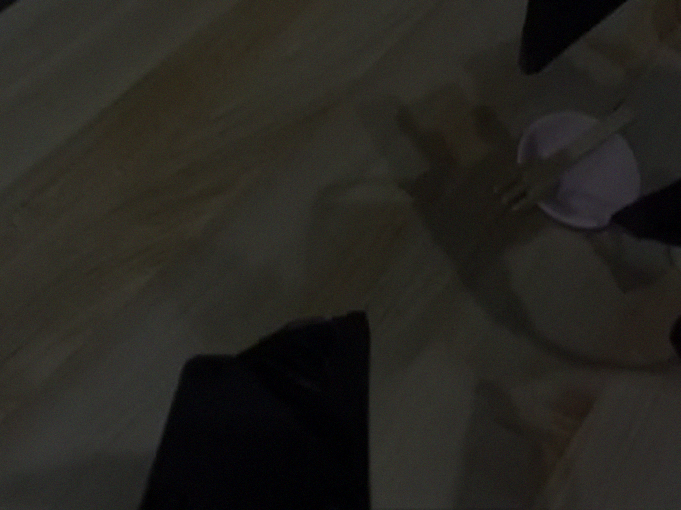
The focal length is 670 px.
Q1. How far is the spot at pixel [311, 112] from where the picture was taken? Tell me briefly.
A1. Roughly 40.9 cm.

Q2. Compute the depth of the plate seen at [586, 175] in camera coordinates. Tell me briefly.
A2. Roughly 41.1 cm.

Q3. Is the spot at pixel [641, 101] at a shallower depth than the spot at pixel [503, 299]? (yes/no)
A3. No.

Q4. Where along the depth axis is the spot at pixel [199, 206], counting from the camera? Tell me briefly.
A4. Maybe 37.6 cm.

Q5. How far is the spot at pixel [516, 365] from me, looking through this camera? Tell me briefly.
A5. Maybe 36.5 cm.

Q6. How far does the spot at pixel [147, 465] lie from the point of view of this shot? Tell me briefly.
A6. 32.1 cm from the camera.

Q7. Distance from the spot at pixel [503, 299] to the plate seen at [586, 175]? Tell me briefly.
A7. Looks like 10.1 cm.

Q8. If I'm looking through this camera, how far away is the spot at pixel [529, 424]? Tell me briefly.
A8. Looks like 35.3 cm.

